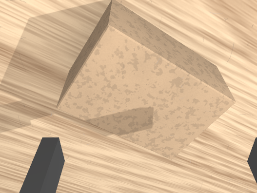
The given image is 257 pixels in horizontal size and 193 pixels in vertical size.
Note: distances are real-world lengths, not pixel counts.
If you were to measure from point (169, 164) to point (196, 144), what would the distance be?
0.128ft

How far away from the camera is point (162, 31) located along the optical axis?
185mm

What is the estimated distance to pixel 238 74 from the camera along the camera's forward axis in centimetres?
21.0

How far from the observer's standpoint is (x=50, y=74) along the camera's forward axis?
0.690 feet

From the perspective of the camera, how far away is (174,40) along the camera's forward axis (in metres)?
0.188

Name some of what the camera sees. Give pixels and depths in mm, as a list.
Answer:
- box [143,84]: 158 mm

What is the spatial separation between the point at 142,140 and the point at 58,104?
0.063m

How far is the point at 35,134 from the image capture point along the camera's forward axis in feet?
0.822

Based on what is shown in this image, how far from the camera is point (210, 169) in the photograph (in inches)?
11.10

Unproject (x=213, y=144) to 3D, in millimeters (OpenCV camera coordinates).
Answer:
(85, 49, 260)

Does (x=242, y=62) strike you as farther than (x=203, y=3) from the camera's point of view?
Yes

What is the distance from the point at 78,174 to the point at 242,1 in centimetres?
23.0

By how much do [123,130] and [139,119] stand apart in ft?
0.049

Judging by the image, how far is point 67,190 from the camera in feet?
1.000

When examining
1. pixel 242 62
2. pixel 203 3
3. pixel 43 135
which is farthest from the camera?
pixel 43 135

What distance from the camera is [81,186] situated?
11.81 inches

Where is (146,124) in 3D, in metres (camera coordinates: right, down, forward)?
(0.012, 0.020, 0.178)
